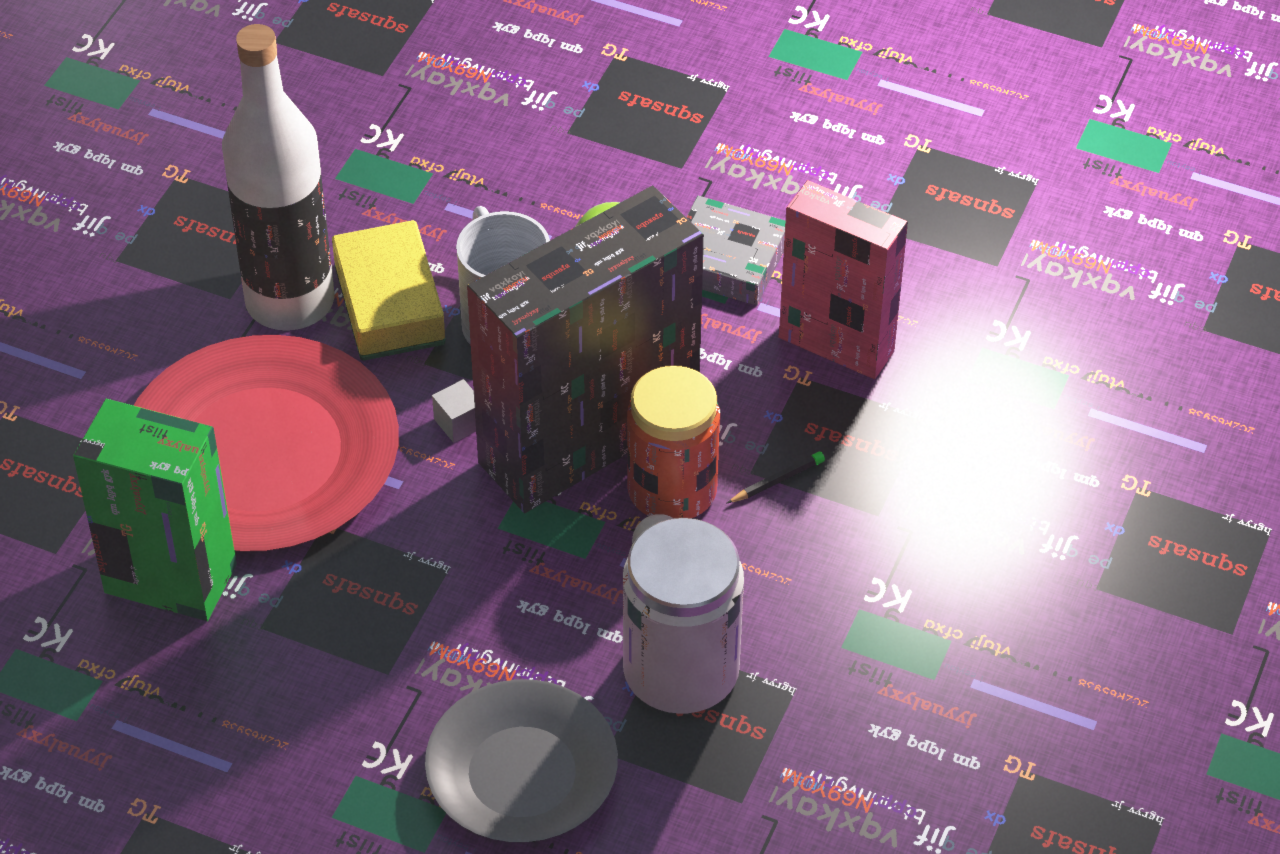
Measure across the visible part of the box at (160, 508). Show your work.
Real span ~ 10.4 cm
Edges: (88, 521), (225, 498)
Apparent span = sqrt((225 - 88)**2 + (521 - 498)**2) = 139 px
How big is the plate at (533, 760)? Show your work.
Real span ~ 14.3 cm
Edges: (425, 760), (617, 760)
Apparent span = 617 - 425 = 192 px
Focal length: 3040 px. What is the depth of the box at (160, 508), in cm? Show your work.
Depth = focal length * real span / apparent span = 3040 * 10.4 / 139 = 227.5 cm
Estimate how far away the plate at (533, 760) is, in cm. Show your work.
Depth = focal length * real span / apparent span = 3040 * 14.3 / 192 = 226.4 cm
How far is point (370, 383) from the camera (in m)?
2.50
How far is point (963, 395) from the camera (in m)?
2.51
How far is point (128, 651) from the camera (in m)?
2.35
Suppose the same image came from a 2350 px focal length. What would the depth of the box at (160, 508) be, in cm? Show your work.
Depth = focal length * real span / apparent span = 2350 * 10.4 / 139 = 175.8 cm
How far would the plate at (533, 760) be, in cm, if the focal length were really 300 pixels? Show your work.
Depth = focal length * real span / apparent span = 300 * 14.3 / 192 = 22.3 cm
